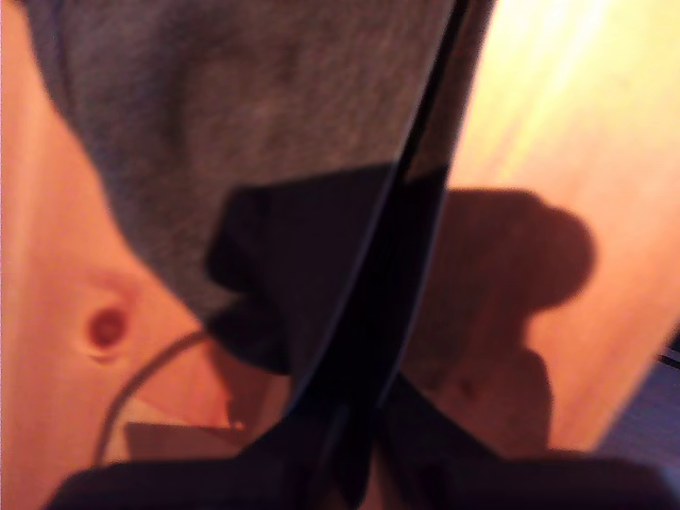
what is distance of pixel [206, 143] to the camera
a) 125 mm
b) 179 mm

a) 125 mm

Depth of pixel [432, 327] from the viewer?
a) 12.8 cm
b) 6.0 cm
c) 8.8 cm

a) 12.8 cm

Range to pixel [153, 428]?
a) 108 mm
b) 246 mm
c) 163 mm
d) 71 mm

c) 163 mm

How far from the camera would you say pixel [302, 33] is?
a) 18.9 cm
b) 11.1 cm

b) 11.1 cm

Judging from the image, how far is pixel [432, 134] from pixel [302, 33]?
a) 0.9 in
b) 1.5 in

b) 1.5 in

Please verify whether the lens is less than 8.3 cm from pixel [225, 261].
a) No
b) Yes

a) No

